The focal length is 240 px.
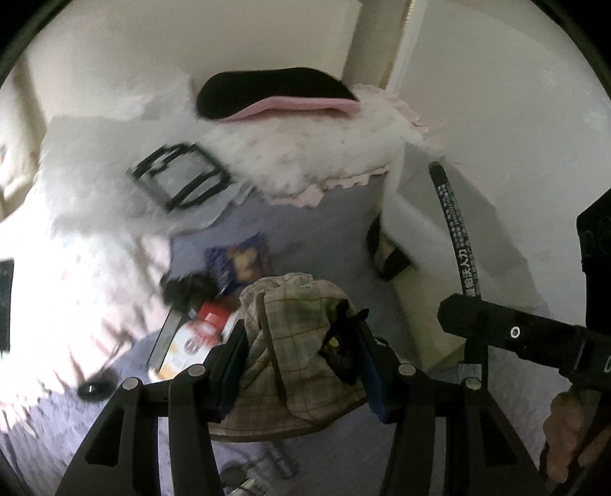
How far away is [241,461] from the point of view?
0.591 feet

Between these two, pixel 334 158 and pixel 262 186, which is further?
pixel 334 158

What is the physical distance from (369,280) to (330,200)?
183 millimetres

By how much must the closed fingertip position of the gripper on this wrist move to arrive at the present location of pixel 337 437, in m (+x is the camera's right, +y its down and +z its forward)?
(0.040, 0.159, 0.081)

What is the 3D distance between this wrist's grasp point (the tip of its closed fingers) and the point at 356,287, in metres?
0.219

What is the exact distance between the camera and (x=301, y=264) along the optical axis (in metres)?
0.342

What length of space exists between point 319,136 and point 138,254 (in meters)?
0.407

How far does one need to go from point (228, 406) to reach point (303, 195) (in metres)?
0.378

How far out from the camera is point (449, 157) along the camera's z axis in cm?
57.1

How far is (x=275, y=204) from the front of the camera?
409 mm

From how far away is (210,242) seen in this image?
33.1cm

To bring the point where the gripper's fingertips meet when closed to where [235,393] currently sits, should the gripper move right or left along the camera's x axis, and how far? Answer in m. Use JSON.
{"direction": "left", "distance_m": 0.026}

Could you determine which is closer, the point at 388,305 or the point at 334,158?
the point at 388,305

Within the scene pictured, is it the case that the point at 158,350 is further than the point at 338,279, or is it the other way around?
the point at 338,279

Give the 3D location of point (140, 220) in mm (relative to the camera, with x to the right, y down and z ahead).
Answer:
(-203, -56, 240)

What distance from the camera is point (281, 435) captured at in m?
0.079

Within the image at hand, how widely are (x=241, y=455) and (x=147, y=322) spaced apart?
19.2 cm

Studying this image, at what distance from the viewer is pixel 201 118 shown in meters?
0.388

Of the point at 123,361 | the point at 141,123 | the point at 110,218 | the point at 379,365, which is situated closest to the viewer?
the point at 379,365

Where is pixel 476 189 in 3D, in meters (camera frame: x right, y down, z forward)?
(0.280, -0.122, 0.290)

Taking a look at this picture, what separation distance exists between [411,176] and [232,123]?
13.76 inches

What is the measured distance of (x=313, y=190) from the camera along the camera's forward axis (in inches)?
15.88

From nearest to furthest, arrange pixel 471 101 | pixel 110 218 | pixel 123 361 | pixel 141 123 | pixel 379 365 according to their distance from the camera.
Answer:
pixel 379 365
pixel 123 361
pixel 110 218
pixel 141 123
pixel 471 101

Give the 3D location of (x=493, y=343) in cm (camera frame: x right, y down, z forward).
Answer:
(8.2, 3.4, 7.2)

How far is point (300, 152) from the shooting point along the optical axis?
1.243ft

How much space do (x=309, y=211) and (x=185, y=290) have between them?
252 millimetres

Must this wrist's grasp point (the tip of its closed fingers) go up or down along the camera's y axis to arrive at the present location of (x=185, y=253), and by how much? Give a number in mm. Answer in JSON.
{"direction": "up", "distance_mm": 52}
